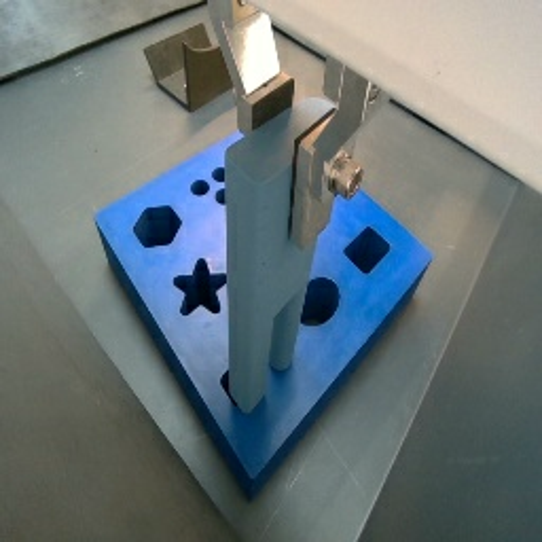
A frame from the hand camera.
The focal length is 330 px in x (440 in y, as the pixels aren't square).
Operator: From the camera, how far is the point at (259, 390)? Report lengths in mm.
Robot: 219 mm
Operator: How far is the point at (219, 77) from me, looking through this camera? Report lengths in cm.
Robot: 50.3 cm
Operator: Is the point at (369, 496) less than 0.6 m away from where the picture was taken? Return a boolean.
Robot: True
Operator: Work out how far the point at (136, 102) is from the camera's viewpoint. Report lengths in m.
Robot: 0.493 m
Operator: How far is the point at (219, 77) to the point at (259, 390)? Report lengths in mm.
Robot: 406 mm
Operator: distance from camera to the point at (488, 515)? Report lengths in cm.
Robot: 15.9 cm
